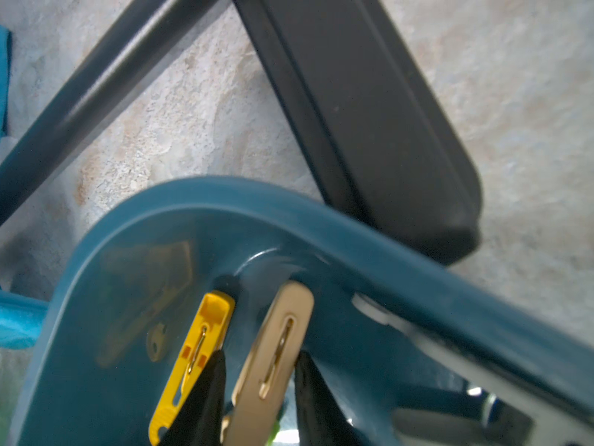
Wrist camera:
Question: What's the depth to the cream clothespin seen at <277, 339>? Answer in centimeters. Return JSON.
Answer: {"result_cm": 8.0}

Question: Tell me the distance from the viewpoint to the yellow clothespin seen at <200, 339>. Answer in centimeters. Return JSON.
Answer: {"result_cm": 9.9}

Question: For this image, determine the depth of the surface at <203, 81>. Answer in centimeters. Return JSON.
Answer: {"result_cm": 11.9}

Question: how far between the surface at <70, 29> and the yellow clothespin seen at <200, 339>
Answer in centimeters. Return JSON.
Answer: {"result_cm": 19.8}

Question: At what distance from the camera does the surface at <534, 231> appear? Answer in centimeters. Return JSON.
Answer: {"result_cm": 9.0}

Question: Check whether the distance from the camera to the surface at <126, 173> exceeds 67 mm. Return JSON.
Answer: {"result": true}

